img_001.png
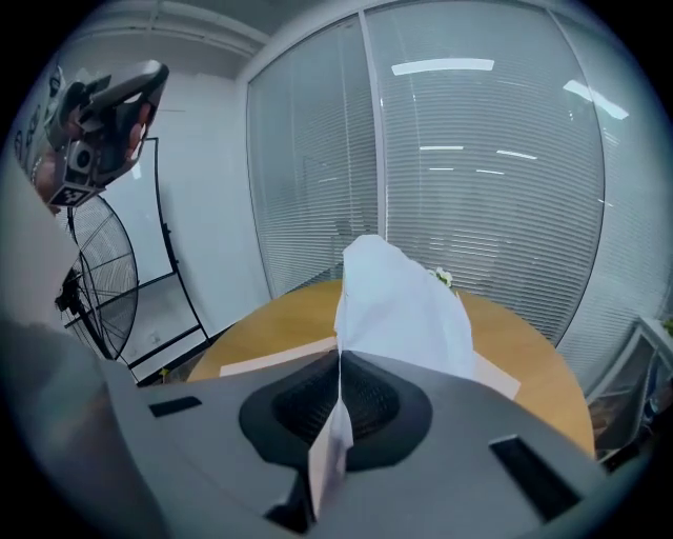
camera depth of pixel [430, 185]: 584 millimetres.
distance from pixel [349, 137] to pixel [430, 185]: 476 millimetres.
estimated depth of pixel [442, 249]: 638 millimetres.
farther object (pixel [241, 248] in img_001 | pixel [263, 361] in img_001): Pixel [241, 248] in img_001.
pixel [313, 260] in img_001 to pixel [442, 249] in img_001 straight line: 760 millimetres.
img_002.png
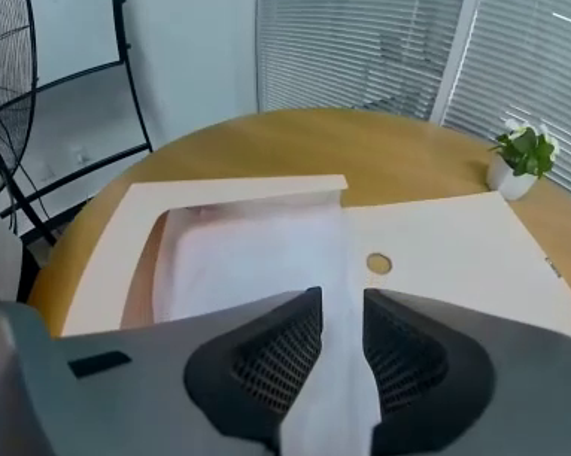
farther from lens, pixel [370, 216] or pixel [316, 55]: Pixel [316, 55].
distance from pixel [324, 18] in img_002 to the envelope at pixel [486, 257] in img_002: 994 millimetres.
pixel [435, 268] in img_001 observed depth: 673 millimetres.
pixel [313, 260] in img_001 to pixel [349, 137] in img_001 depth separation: 373 millimetres.
